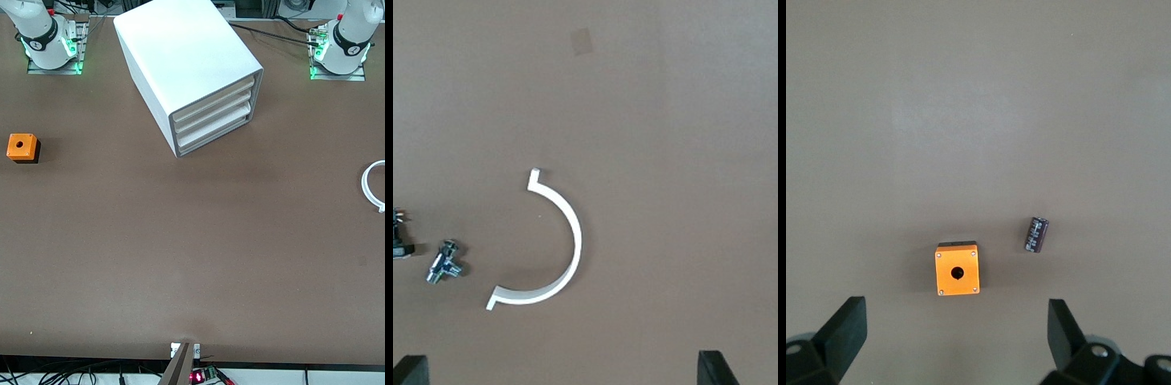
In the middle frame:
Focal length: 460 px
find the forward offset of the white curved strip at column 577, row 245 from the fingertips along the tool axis I'd say 420 millimeters.
